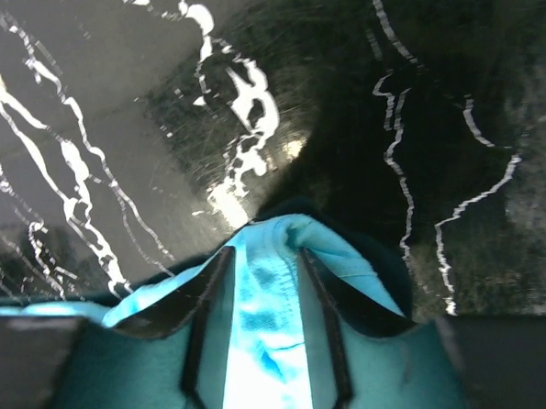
please estimate depth for the spot at pixel [175, 143]
Answer in millimeters. ~150 millimetres
Now find how far the spot at pixel [143, 264] is from the spot at pixel [179, 208]. Answer in millimeters. ~53 millimetres
The spot at pixel [322, 365] — depth? Answer in millimeters. ~78 millimetres
